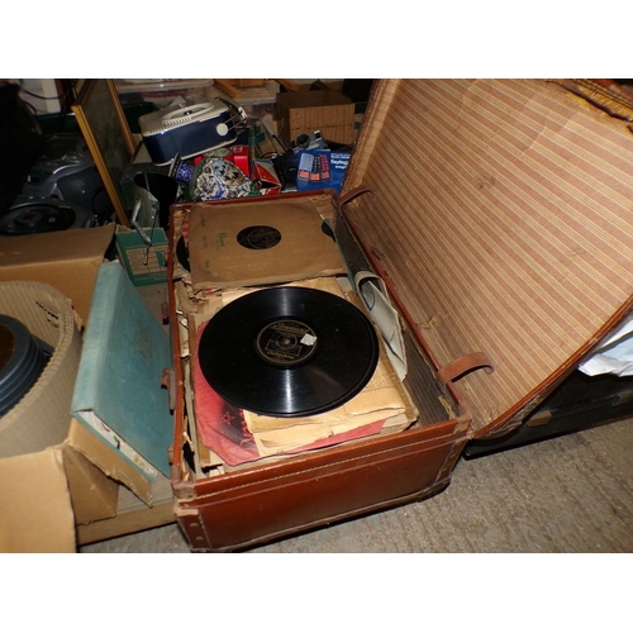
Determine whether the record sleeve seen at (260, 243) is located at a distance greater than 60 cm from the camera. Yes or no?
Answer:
yes
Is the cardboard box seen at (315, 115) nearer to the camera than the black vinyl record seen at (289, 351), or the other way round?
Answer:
the black vinyl record
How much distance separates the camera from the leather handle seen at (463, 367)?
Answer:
~61.5 cm
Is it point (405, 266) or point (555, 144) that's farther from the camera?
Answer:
point (405, 266)
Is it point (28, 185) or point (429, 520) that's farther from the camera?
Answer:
point (28, 185)
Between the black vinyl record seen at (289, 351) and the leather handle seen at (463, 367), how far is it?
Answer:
~24.4 cm
